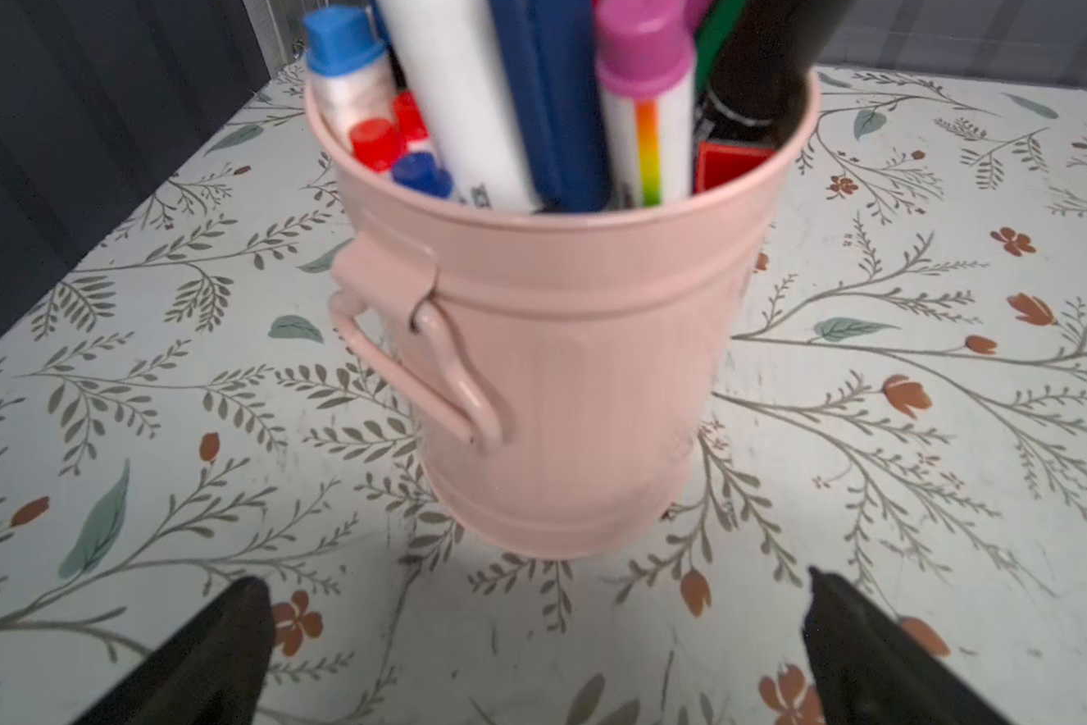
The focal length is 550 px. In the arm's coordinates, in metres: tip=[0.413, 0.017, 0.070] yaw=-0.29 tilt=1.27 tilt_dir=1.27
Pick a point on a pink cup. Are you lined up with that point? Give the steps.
Pink cup: pixel (560, 321)
Where the gripper would land if it went straight down: (533, 688)
Offset right in the picture ≈ 0.003 m
Offset up in the picture ≈ 0.026 m
Picture right, in the arm's axes = (cos(yaw), sin(yaw)) = (cos(-0.29), sin(-0.29)) = (0.958, -0.286)
Picture up, in the arm's axes = (-sin(yaw), cos(yaw)) = (0.286, 0.958)
Move = offset right × picture right + offset up × picture up = 0.003 × (0.958, -0.286) + 0.026 × (0.286, 0.958) = (0.010, 0.024) m
Goal = tip + move = (0.413, 0.017) + (0.010, 0.024) = (0.423, 0.041) m
Distance to move = √(0.010² + 0.024²) = 0.026 m
Lined up (within 0.02 m)? 0.026 ≥ 0.02, so no
